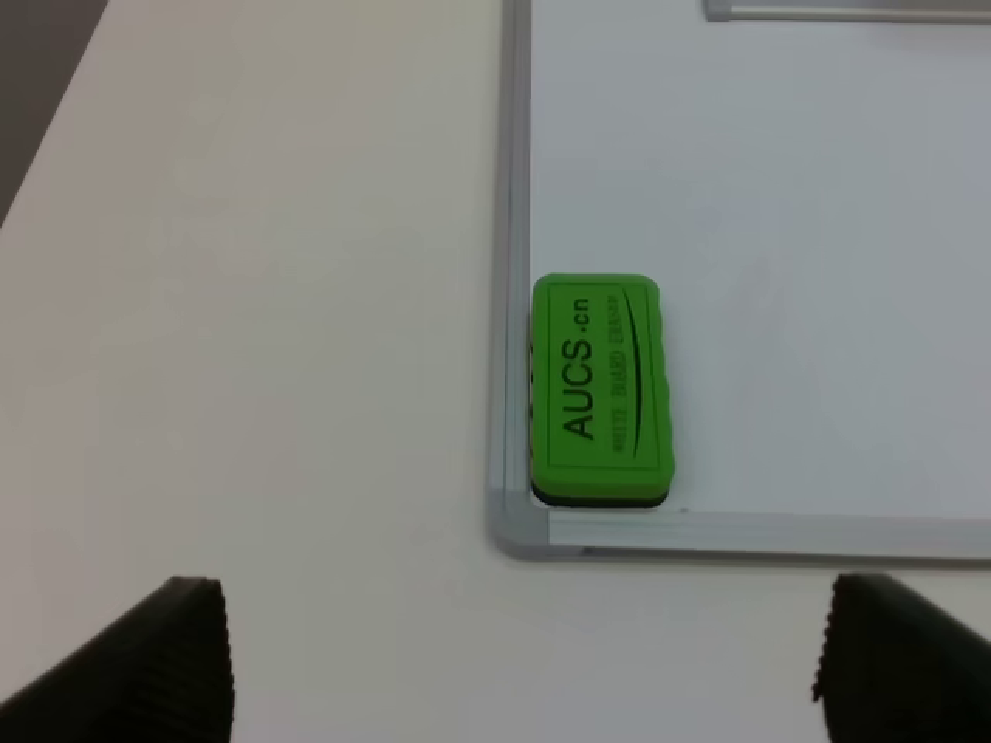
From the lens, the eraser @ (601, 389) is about 397mm away.
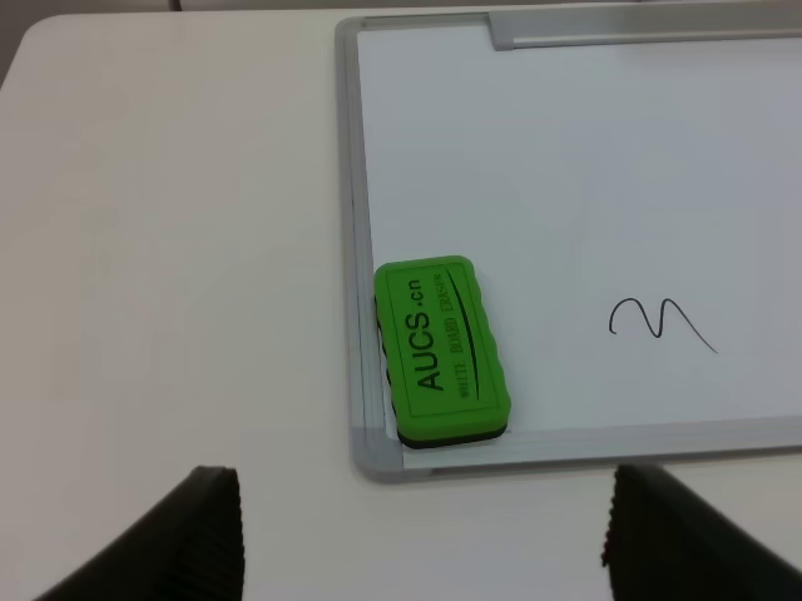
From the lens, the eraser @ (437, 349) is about 403mm away.
